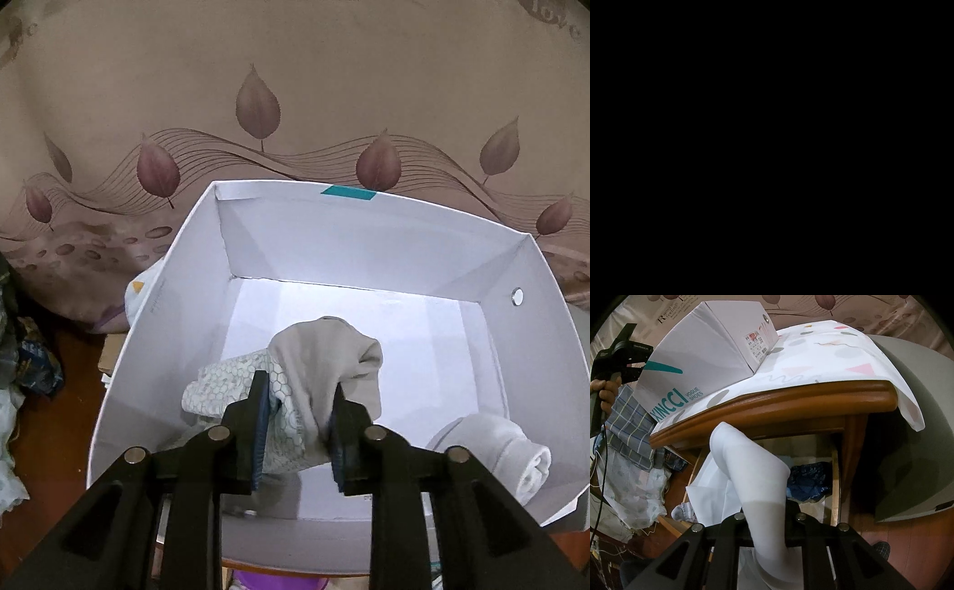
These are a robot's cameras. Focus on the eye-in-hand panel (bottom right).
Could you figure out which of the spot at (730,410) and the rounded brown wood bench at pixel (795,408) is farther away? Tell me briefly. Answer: The spot at (730,410) is further away.
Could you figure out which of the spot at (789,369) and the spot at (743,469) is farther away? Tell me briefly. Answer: The spot at (789,369) is further away.
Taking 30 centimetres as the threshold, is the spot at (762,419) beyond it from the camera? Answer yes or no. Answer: no
